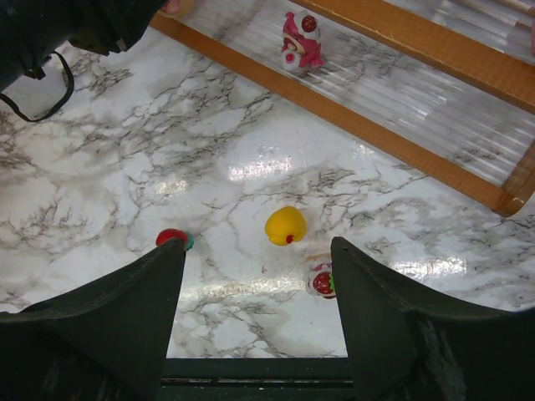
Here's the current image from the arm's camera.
Query: how far to the strawberry cake toy near (x=302, y=49) from the fingertips
Result: 233 millimeters
Query: how far to the yellow toy near (x=287, y=225) from the fingertips
Result: 182 millimeters
